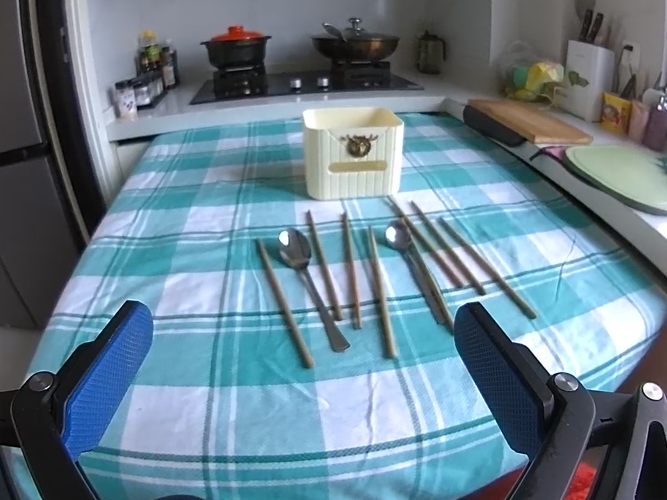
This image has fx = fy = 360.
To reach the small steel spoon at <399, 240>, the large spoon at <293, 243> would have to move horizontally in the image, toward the right.
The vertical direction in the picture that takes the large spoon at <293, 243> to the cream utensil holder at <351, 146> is up.
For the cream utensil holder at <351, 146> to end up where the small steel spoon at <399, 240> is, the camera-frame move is 6 cm right, 14 cm down and 8 cm back.
